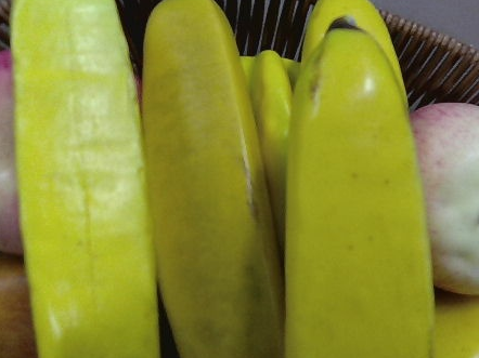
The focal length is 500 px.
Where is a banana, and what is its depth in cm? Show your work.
Position in the image: (360, 283)
Edge pixels: (287, 221), (425, 221)
Span in the image = 425 - 287 = 138 px
Real span ≈ 3.0 cm
Depth = focal length · real span / span in the image = 500 · 3.0 / 138 = 10.9 cm
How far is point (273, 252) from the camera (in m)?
0.154
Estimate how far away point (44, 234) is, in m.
0.133
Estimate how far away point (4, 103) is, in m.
0.167
